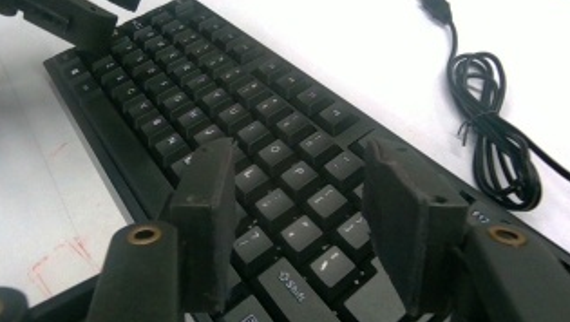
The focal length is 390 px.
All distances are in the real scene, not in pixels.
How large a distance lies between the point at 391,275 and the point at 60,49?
1.077ft

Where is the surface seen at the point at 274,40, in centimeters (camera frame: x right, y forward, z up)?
(-0.8, 29.8, 9.2)

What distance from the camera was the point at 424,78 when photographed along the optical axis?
26.0 cm

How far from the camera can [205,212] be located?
0.073 meters

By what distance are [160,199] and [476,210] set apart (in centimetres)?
14.0

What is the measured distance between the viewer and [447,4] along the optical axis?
0.301 metres

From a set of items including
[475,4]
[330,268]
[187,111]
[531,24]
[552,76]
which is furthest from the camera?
[475,4]

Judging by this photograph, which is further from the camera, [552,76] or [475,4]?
[475,4]

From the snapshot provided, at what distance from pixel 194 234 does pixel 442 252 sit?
0.047 metres

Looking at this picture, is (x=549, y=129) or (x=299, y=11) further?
(x=299, y=11)

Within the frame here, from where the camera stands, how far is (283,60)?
249mm

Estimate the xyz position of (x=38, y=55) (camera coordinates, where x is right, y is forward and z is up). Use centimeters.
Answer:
(-20.3, 30.9, 8.7)

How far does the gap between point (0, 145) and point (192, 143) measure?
0.138 m

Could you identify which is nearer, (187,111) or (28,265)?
(28,265)

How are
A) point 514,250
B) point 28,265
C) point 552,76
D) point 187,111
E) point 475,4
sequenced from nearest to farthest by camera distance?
point 514,250 → point 28,265 → point 187,111 → point 552,76 → point 475,4

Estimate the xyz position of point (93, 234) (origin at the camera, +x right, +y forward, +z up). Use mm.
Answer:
(-98, 197, -37)

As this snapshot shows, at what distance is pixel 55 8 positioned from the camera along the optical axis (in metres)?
0.187

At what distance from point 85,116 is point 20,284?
10.1 centimetres

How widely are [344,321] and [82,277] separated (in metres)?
0.122

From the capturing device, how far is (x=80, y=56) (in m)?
0.273

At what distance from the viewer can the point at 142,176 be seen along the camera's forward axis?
19.7 centimetres

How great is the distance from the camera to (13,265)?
18.7 centimetres

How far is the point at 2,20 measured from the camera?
0.352 m
